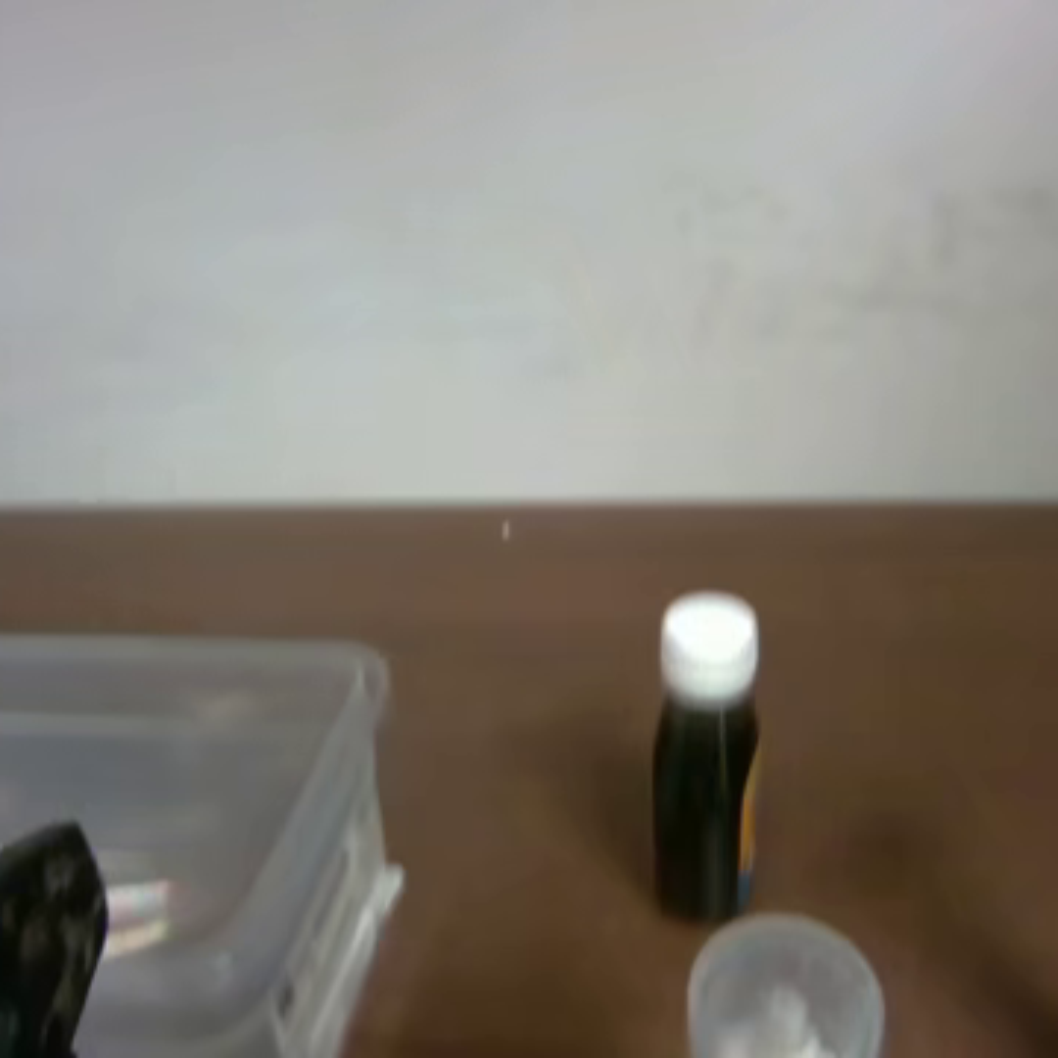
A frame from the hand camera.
Question: Edge to edge, how wide is the dark rounded bottle seen at (706, 650)?
A. 24.5 cm
B. 6.4 cm
C. 12.6 cm
D. 3.3 cm
Answer: D

Question: What's the depth to the dark rounded bottle seen at (706, 650)?
A. 19.0 cm
B. 29.1 cm
Answer: B

